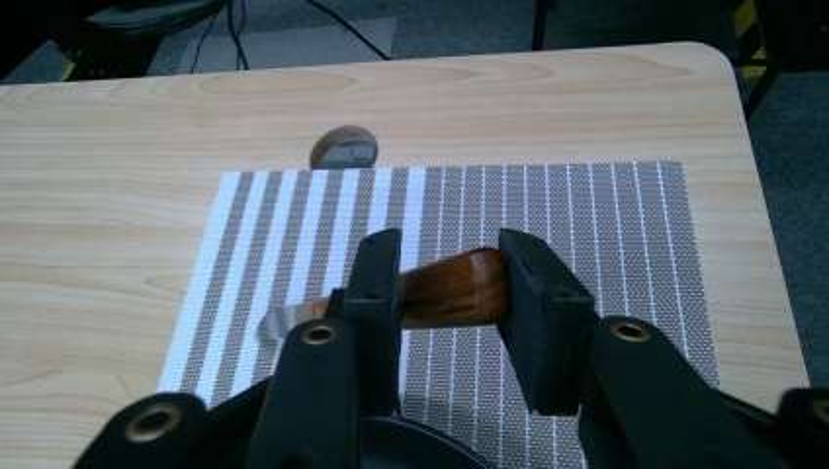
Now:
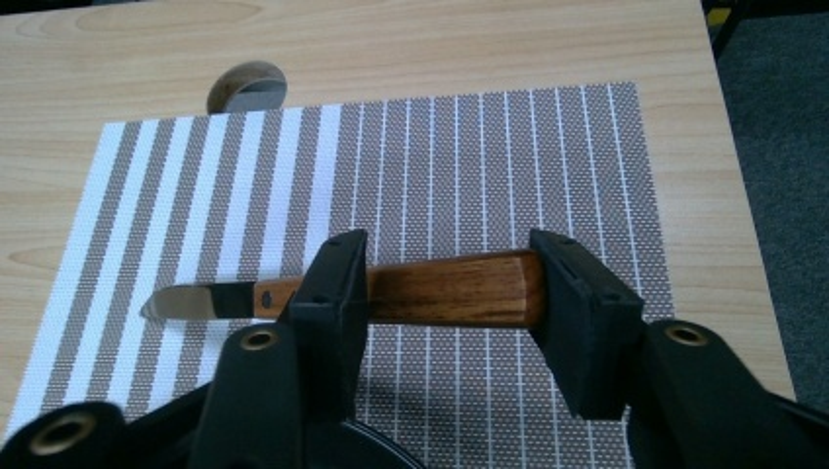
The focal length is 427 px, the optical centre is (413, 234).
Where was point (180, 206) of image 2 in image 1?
[288, 246]
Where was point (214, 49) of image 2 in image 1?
[315, 113]
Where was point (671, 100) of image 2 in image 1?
[713, 178]
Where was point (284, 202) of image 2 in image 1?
hidden
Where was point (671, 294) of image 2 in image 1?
[713, 346]
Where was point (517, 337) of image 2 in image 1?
hidden
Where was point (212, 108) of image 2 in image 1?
[313, 163]
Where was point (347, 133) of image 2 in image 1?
[431, 192]
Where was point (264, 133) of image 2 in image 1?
[359, 188]
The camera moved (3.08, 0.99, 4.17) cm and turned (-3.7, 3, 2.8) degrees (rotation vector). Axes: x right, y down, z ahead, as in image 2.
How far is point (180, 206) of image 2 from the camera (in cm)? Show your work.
In image 1: (288, 246)
Lens distortion: small
Corrected for the turn = (288, 246) rotated by (3.7, -3, -2.8) degrees = (263, 225)
Parallax in x = 263 - 180 = 83 px
Pixels from centre = 263 - 413 = -150 px
Depth = (focal length * move right - pixels from centre * move ahead) / parallax = (427 * 3.08 - (-150) * 4.17) / 83 = (1315.16 - (-625.5)) / 83 = 1940.66 / 83 = 23.4 cm
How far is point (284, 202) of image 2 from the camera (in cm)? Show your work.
In image 1: hidden, so can't triangulate
Depth: about 21.9 cm
